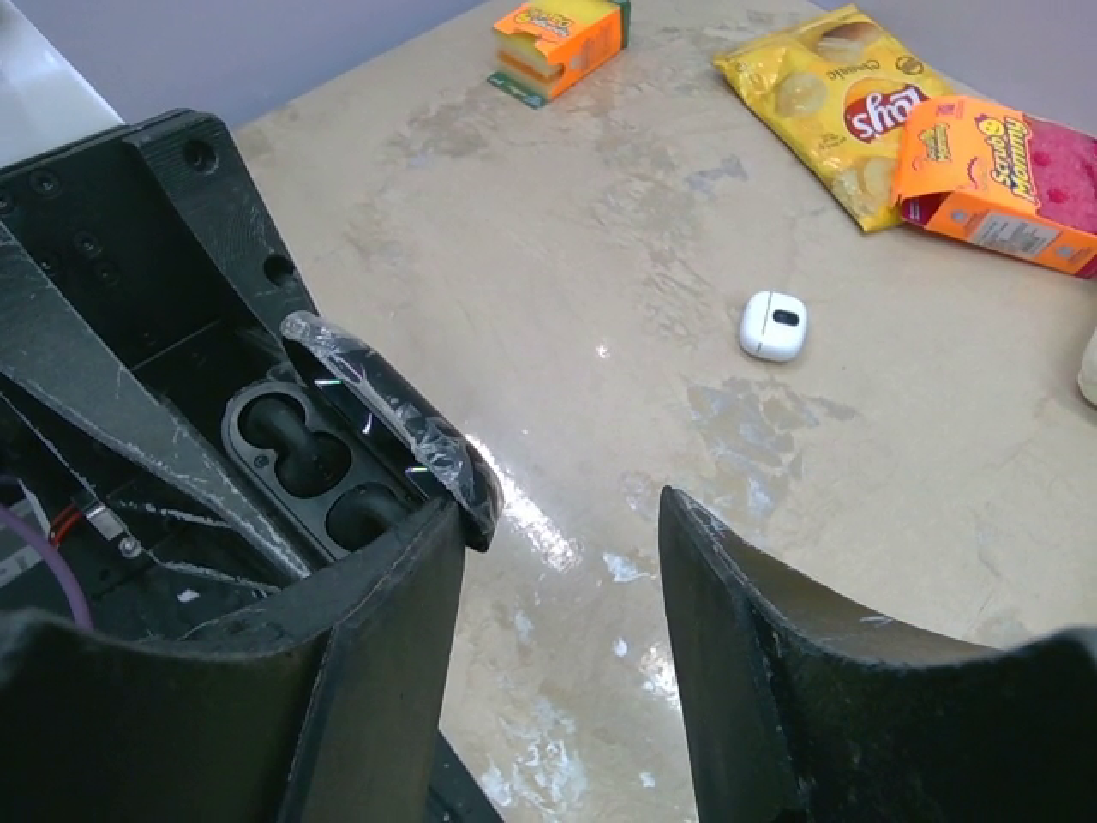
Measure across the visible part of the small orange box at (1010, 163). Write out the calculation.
Actual size ≈ 10.9 cm
Edges: (985, 248), (1026, 115)
Size in the image = √((1026 - 985)² + (248 - 115)²) = 139 px
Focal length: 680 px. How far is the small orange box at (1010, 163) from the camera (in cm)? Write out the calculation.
Distance = focal length · actual size / size in the image = 680 · 10.9 / 139 = 53.3 cm
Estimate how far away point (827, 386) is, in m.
0.474
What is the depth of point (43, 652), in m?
0.036
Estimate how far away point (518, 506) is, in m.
0.440
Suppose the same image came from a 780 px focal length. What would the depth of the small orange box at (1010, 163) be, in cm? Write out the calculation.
Distance = focal length · actual size / size in the image = 780 · 10.9 / 139 = 61.2 cm
